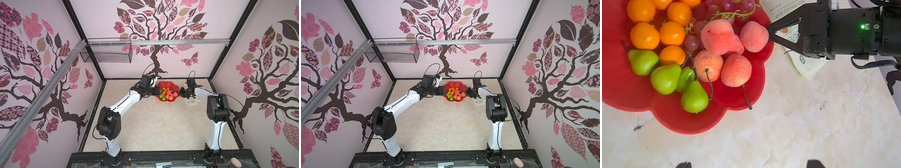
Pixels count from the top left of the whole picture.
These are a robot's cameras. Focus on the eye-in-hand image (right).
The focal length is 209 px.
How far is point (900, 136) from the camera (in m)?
0.53
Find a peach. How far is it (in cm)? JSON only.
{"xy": [754, 36], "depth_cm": 29.6}
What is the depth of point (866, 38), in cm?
24.4
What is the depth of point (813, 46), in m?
0.25
